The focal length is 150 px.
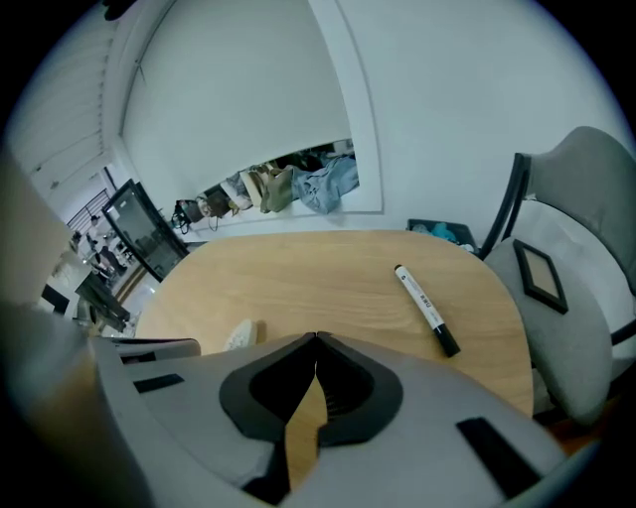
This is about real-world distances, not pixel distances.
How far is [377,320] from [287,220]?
2.825 ft

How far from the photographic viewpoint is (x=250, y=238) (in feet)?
1.499

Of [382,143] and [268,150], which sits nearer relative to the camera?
[382,143]

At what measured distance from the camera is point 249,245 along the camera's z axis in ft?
1.397

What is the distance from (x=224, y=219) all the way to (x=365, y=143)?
120.8 cm

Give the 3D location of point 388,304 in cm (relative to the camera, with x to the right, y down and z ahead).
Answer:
(9.6, 6.6, 19.4)

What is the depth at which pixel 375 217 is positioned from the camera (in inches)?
28.31

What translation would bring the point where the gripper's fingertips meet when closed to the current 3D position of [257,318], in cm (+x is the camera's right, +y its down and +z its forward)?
(-9.5, 5.1, 12.5)

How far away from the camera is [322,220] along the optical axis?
848 mm

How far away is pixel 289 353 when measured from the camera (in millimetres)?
76

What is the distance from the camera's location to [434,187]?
0.502m

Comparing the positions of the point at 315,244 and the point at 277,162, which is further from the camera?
the point at 277,162

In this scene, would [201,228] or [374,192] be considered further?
[201,228]

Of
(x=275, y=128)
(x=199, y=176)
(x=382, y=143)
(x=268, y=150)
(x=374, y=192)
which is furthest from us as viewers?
(x=199, y=176)

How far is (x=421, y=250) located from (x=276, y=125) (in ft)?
3.242

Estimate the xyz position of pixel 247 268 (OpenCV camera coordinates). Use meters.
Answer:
(-0.171, 0.028, 0.343)

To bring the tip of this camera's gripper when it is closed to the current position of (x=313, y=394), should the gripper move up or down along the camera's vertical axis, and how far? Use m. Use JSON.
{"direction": "down", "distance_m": 0.104}

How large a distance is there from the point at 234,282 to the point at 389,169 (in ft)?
2.231

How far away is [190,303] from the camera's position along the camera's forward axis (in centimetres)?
30.4

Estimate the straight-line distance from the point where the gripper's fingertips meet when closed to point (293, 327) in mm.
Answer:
115

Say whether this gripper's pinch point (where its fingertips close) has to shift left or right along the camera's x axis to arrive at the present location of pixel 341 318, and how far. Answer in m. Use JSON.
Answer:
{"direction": "right", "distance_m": 0.038}

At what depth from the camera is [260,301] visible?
25.8cm

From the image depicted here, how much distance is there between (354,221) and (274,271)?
1.923 ft

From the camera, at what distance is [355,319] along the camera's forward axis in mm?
192

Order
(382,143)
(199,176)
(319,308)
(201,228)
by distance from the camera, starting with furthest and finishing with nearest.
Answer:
(201,228) > (199,176) > (382,143) > (319,308)

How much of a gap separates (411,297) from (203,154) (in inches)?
65.73

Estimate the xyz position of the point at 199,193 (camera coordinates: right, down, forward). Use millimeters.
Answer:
(-1328, -697, 1345)
